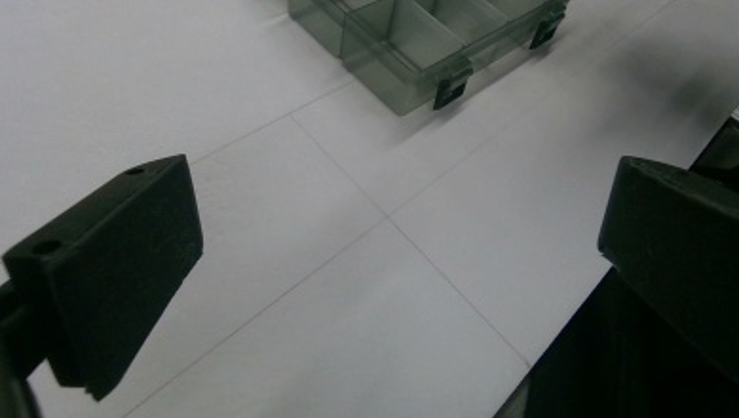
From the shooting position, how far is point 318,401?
0.597 ft

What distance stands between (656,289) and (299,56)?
26.3 cm

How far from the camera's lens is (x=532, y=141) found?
28.5cm

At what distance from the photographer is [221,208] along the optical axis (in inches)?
8.68

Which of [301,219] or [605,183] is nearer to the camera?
[301,219]

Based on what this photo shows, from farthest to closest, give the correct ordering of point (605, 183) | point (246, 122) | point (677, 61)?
point (677, 61)
point (605, 183)
point (246, 122)

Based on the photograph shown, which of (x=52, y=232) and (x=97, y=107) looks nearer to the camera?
(x=52, y=232)

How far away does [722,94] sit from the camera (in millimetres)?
355

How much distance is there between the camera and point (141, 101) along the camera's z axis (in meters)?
0.246

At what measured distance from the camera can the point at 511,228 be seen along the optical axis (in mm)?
246

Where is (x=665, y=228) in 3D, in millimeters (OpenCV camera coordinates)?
(58, 4, 80)

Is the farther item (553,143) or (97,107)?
(553,143)

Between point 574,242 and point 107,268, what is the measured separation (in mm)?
248

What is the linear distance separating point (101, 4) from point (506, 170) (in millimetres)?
296

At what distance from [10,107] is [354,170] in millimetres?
194

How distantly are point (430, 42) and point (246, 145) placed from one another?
141mm

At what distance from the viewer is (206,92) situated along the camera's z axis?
0.846 ft

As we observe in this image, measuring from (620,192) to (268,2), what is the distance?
299mm

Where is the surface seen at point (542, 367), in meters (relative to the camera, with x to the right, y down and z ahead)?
(0.089, 0.082, 0.211)

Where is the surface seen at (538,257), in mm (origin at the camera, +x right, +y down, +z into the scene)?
(98, 28, 239)

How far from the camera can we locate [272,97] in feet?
0.869

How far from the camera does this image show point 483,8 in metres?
0.288

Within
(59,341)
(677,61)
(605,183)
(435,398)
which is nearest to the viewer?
(59,341)
